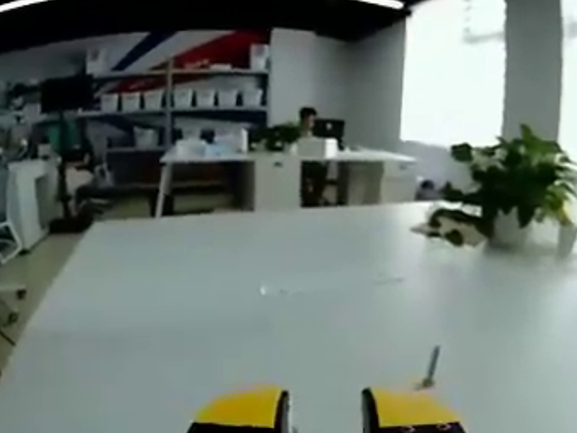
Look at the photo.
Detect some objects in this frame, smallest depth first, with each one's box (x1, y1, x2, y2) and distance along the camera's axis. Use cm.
green potted plant: [426, 125, 577, 246]; 87.8 cm
computer monitor: [39, 74, 94, 115]; 281.5 cm
green potted plant: [262, 123, 300, 152]; 351.5 cm
computer monitor: [313, 118, 346, 142]; 372.4 cm
white storage bin: [120, 92, 142, 111]; 437.0 cm
white storage bin: [144, 89, 163, 110]; 448.4 cm
white storage bin: [134, 128, 159, 149]; 459.4 cm
white storage bin: [195, 87, 216, 108]; 470.2 cm
white storage bin: [241, 87, 264, 106]; 493.8 cm

